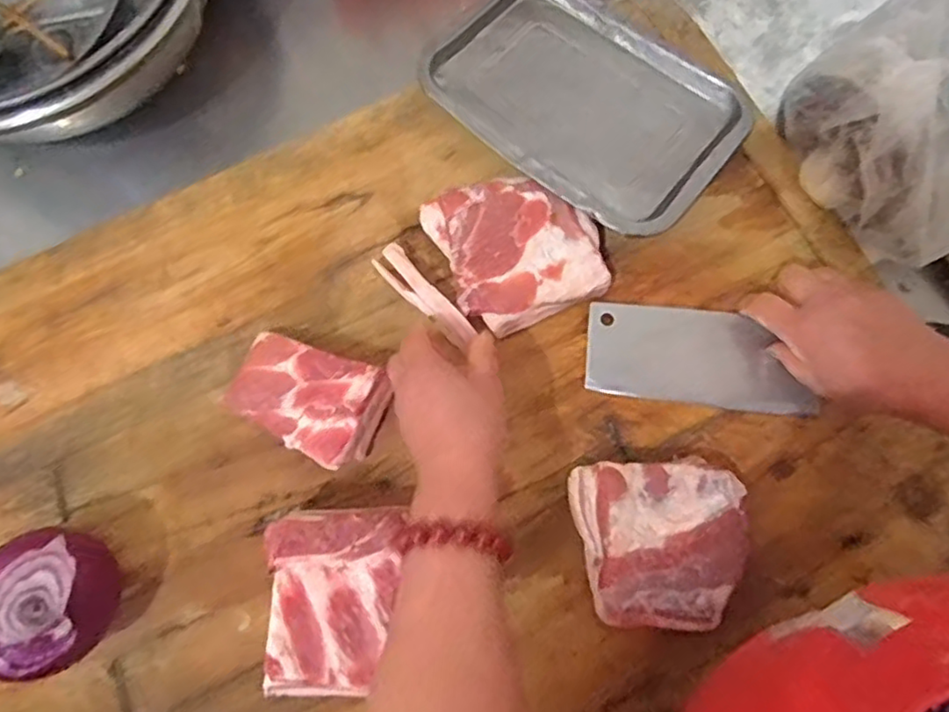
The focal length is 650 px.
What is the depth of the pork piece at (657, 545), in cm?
46.1
